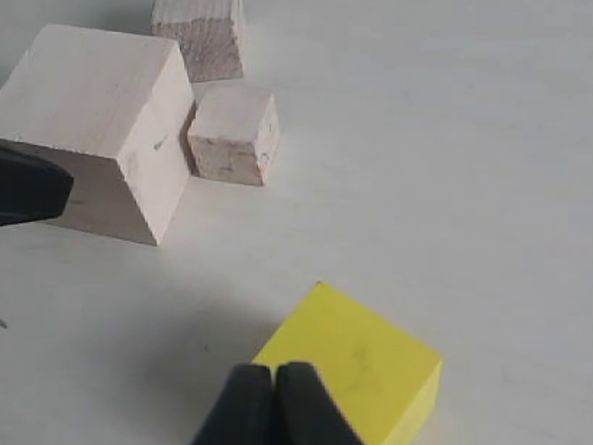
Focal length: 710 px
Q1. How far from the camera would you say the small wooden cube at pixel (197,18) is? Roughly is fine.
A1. 416 mm.

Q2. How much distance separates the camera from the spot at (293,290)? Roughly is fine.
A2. 371 mm.

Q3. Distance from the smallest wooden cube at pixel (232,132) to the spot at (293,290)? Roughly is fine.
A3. 90 mm.

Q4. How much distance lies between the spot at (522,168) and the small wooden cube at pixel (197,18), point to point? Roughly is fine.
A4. 203 mm.

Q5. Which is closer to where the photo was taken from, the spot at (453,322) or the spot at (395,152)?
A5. The spot at (453,322).

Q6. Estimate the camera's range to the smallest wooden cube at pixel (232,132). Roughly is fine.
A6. 380 mm.

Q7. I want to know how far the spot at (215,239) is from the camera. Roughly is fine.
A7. 393 mm.

